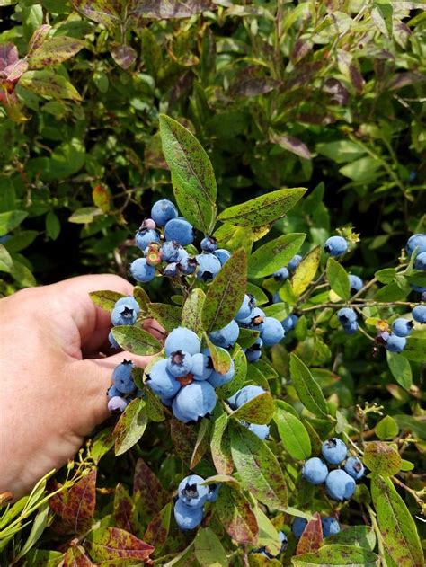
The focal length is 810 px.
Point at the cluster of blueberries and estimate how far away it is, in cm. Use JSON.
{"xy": [172, 248], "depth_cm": 24.9}
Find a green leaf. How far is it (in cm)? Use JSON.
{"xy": [190, 173], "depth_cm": 25.5}
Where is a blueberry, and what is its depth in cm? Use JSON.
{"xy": [194, 402], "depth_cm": 22.2}
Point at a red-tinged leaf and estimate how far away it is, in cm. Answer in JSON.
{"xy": [75, 506], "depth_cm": 28.3}
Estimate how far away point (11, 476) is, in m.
0.282
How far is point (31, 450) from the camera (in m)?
0.285
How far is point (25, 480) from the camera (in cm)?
28.8
